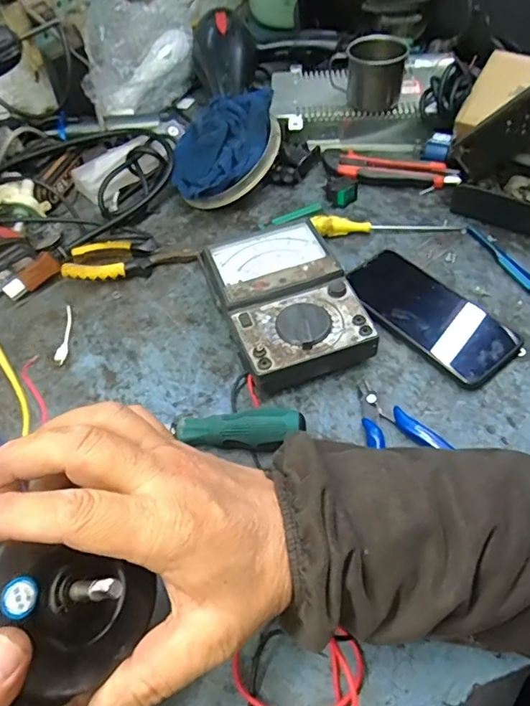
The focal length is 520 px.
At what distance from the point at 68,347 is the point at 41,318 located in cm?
5.6

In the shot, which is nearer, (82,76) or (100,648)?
(100,648)

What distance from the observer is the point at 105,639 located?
8.99 inches

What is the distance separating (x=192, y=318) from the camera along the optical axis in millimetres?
510

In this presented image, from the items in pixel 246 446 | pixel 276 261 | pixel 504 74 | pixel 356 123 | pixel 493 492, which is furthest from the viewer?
pixel 356 123

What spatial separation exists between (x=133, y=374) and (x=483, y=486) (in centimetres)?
30.9

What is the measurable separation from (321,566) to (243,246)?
0.336 metres

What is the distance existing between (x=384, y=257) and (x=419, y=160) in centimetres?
16.1

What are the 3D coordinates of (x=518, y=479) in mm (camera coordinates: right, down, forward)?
(147, 73, 300)

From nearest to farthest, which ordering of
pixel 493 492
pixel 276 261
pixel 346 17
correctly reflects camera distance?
pixel 493 492, pixel 276 261, pixel 346 17

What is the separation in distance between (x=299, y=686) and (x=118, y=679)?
0.142 m

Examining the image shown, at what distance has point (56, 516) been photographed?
209 mm

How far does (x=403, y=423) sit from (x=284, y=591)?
198 millimetres

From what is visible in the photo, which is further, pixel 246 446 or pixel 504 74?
pixel 504 74

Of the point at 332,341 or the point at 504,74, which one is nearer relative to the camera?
the point at 332,341

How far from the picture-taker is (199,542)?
0.229 metres

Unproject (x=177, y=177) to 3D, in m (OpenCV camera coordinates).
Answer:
(-0.102, -0.205, 0.606)

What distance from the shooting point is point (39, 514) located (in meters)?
0.209

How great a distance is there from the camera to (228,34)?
27.98 inches

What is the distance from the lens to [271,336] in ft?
1.429

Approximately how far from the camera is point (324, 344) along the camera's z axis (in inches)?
16.68

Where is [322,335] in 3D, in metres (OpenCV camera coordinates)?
(0.047, -0.014, 0.425)

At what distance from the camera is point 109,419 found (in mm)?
253
